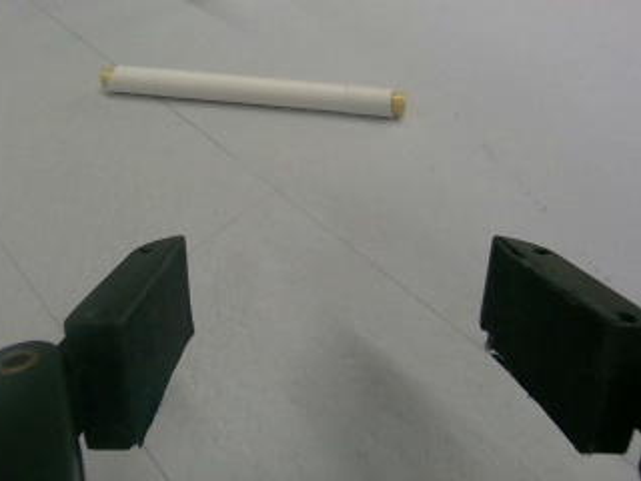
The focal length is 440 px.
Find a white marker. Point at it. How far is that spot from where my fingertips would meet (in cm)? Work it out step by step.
Where the fingertips would meet: at (332, 265), depth: about 11.2 cm
White marker: at (251, 91), depth: about 20.5 cm
Forward = object depth - fingertip depth = 20.5 - 11.2 = 9.3 cm
Right of the fingertips: about -3.1 cm
Down from the fingertips: about -7.7 cm
Straight-line distance = sqrt(forward^2 + right^2 + down^2) = sqrt(9.3^2 + (-3.1)^2 + (-7.7)^2) = 12.5 cm
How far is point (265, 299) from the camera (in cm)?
14.9
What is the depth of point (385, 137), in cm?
19.9
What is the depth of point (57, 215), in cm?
16.9
